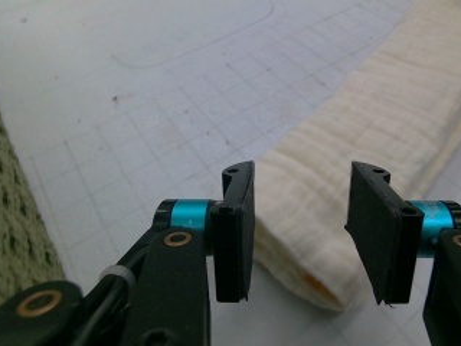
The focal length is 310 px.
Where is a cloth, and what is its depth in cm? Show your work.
Position in the image: (398, 108)
Endpoints: (333, 95), (443, 164)
Size in pixels = √((443 - 333)² + (164 - 95)²) = 130 px
Actual size ≈ 7.0 cm
Depth = focal length × actual size / size in pixels = 310 × 7.0 / 130 = 16.7 cm
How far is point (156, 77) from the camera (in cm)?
22.3
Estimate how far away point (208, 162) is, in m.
0.178
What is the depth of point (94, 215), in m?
0.159
